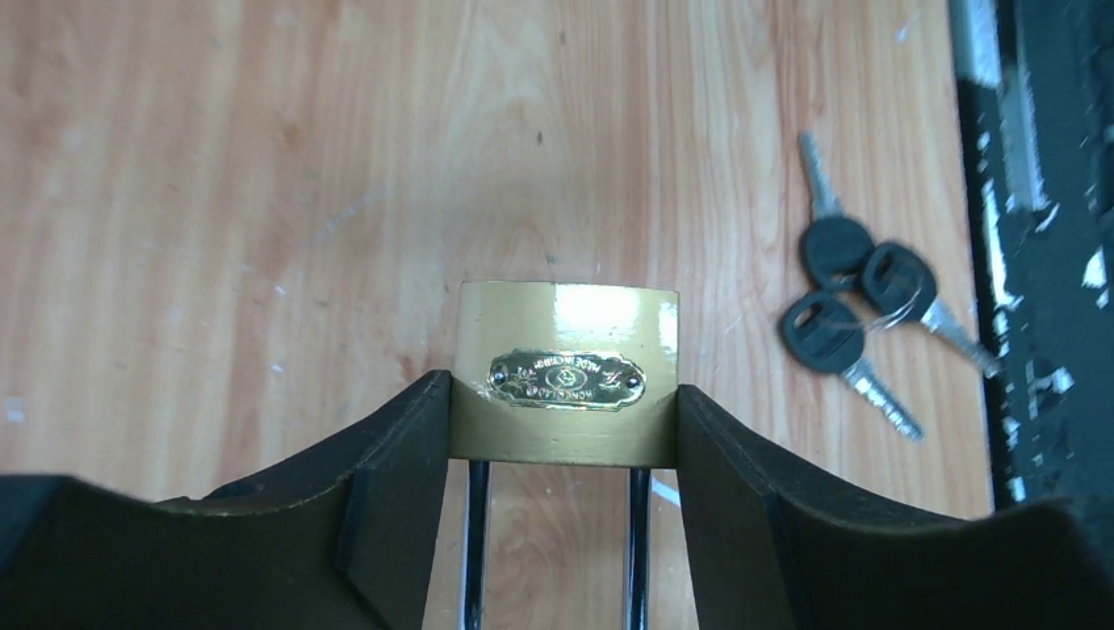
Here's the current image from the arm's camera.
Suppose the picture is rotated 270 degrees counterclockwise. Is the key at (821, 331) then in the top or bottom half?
bottom
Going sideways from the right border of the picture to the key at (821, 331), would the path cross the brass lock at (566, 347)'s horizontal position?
no
